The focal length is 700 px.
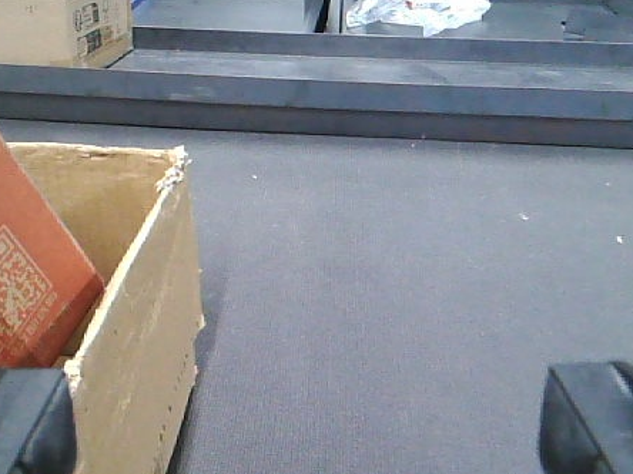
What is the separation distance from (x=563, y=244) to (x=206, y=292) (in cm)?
37.9

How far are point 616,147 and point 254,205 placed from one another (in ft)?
1.68

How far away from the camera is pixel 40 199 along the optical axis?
380 millimetres

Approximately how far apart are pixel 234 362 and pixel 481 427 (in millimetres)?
203

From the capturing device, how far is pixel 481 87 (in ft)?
3.06

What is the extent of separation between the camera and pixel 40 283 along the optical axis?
360mm

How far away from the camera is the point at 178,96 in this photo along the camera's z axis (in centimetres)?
94.3

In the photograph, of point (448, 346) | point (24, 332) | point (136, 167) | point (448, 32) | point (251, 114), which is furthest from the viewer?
point (448, 32)

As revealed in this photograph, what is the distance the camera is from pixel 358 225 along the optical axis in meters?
0.78

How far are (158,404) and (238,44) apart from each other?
36.74 inches

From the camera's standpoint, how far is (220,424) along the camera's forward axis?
0.53 meters

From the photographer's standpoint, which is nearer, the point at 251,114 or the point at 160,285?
the point at 160,285

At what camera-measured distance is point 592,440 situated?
0.10 meters

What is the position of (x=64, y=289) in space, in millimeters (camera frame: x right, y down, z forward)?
(-135, 28, 379)

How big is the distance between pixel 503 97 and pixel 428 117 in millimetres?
101

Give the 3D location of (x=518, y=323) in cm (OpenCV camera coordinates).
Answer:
(18.1, 7.8, 64.3)

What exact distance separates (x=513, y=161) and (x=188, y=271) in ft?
1.83

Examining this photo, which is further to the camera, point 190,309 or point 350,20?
point 350,20

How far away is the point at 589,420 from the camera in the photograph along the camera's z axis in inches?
3.88

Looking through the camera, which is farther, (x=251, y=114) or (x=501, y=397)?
(x=251, y=114)

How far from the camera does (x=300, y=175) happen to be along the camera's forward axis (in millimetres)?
871

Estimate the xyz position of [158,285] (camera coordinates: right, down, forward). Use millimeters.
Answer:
(-94, 29, 418)

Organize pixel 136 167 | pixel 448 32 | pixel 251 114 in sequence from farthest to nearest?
pixel 448 32, pixel 251 114, pixel 136 167
